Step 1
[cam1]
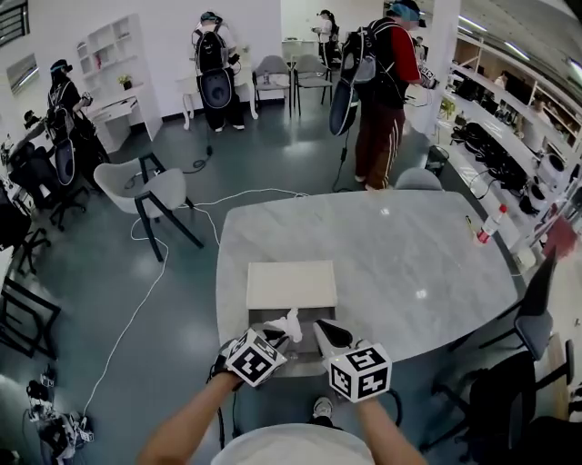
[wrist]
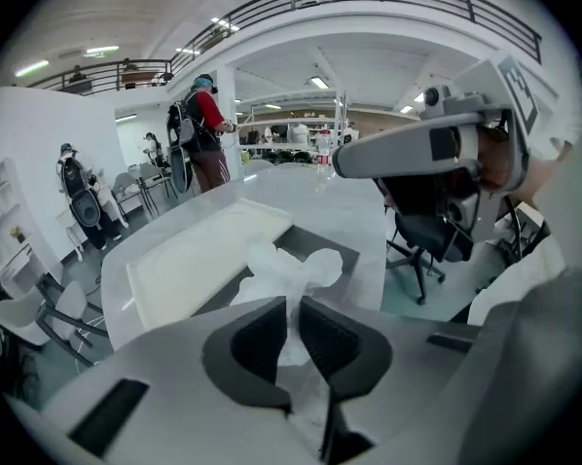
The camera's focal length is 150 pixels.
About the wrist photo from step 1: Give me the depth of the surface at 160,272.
15.7cm
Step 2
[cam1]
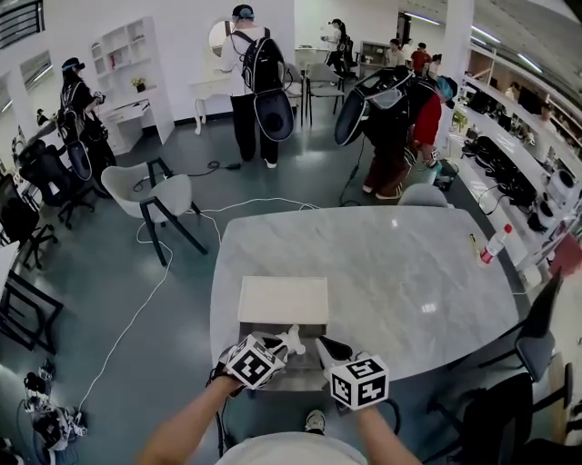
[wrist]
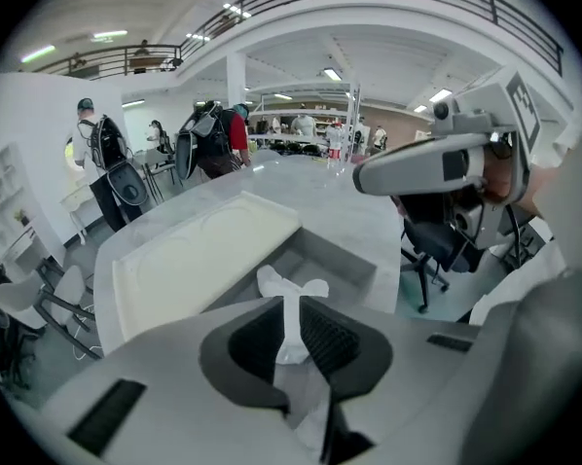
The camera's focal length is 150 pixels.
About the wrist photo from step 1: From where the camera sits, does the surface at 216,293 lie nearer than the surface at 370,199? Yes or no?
yes
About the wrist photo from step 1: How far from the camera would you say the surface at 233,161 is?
268.4cm
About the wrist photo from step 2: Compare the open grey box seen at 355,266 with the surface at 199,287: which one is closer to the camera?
the surface at 199,287
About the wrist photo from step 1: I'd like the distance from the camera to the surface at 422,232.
77.3cm
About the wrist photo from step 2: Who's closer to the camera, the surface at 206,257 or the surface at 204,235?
the surface at 206,257
